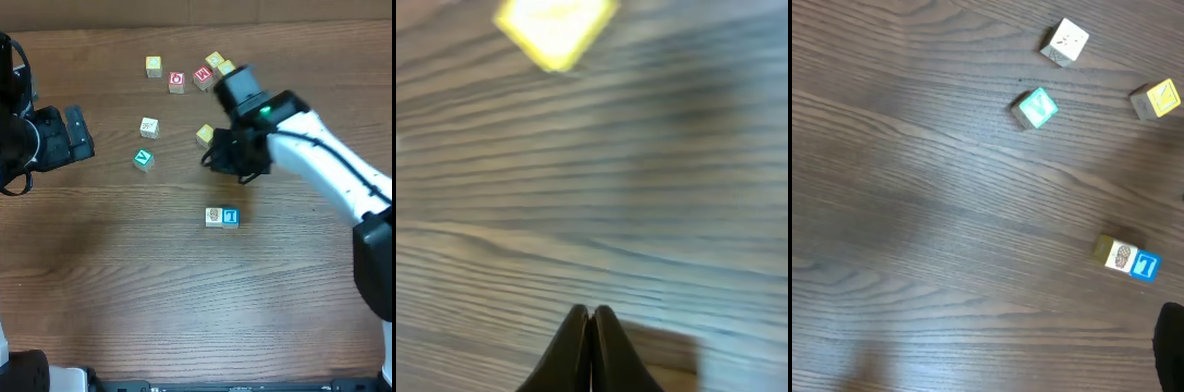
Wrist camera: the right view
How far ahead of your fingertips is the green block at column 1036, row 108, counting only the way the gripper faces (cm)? 27.3 centimeters
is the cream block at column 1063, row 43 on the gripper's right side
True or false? True
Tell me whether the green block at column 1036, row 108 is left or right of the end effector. Right
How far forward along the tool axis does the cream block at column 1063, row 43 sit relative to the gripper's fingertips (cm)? 29.6 centimeters
